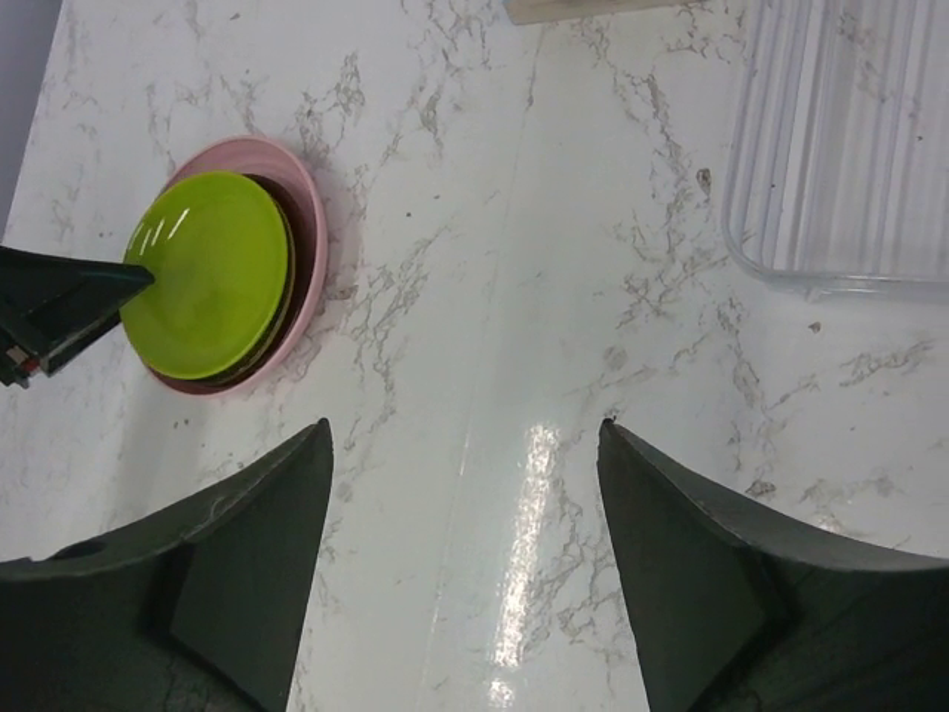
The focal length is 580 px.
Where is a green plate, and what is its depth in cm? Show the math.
Pixel: (209, 241)
Edges: (199, 377), (211, 172)
Apparent span = √((211 − 199)² + (377 − 172)²) = 205 px
True span ≈ 15.1 cm
Depth = focal length × true span ÷ apparent span = 580 × 15.1 ÷ 205 = 42.7 cm
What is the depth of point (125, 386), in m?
0.492
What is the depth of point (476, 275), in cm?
36.1
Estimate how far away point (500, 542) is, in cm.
33.0
